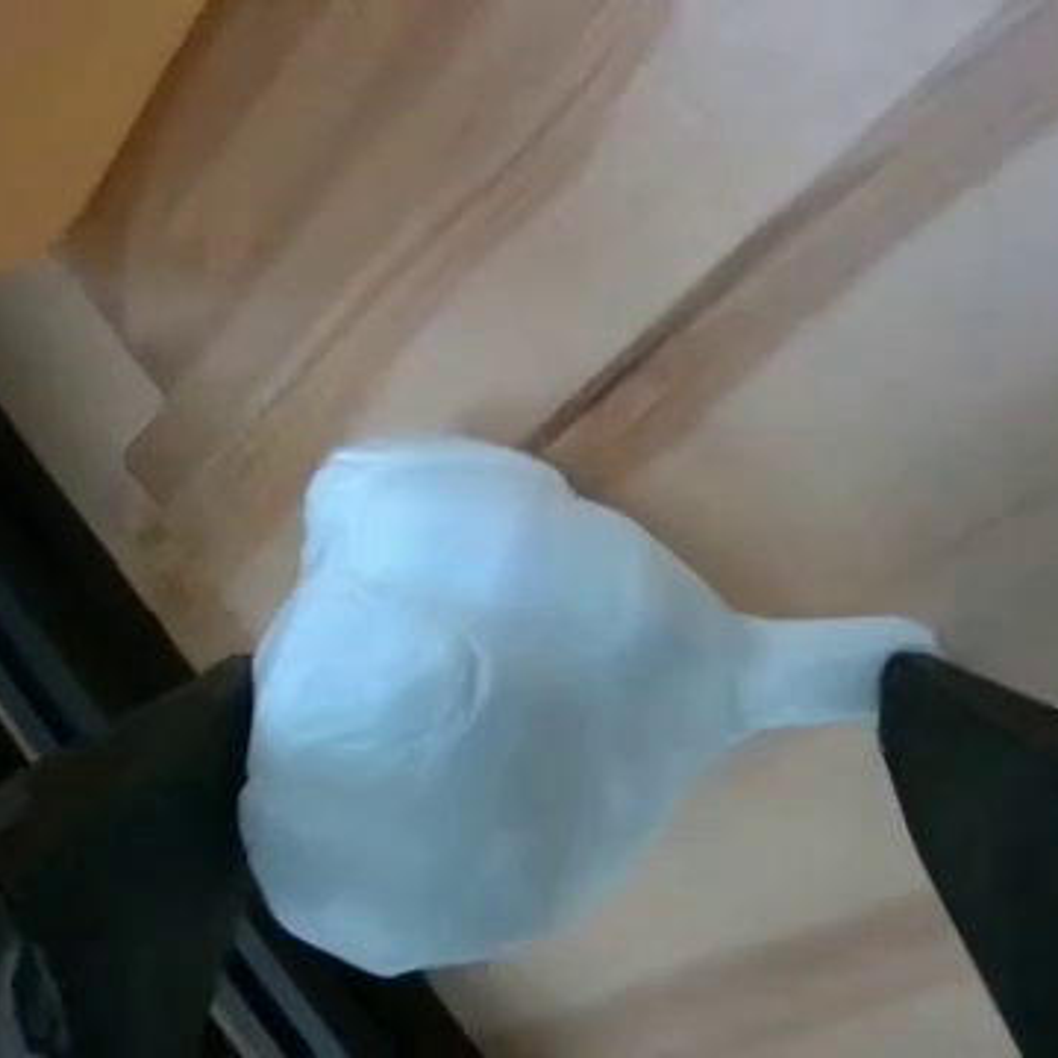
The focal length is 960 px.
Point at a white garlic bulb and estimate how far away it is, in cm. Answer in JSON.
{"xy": [459, 692], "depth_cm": 9.4}
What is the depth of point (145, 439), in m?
0.16
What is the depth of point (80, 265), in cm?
15.6
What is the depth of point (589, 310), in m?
0.12
